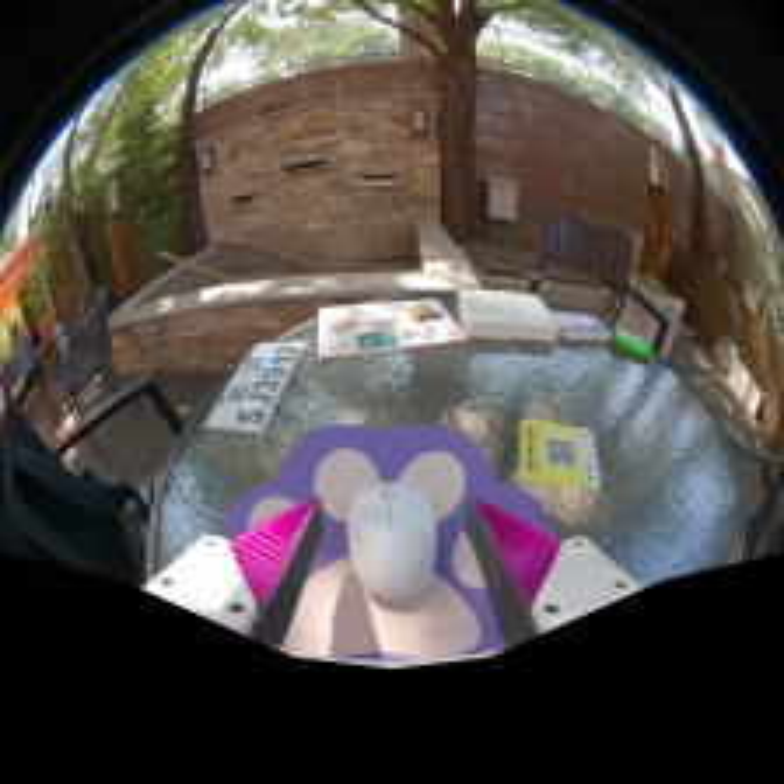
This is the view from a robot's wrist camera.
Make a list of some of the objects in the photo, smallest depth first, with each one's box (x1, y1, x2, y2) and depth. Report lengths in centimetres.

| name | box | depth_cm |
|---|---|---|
| purple paw mouse pad | [217, 424, 553, 662] | 16.4 |
| white computer mouse | [346, 483, 438, 598] | 18.3 |
| yellow QR code card | [518, 420, 598, 490] | 27.3 |
| colorful printed paper | [203, 343, 304, 434] | 34.7 |
| green marker | [609, 329, 654, 360] | 40.8 |
| white box | [458, 290, 560, 343] | 43.4 |
| colorful printed paper | [318, 298, 466, 357] | 45.7 |
| black patio chair | [528, 210, 668, 350] | 108.7 |
| gray electrical box | [486, 178, 518, 220] | 246.8 |

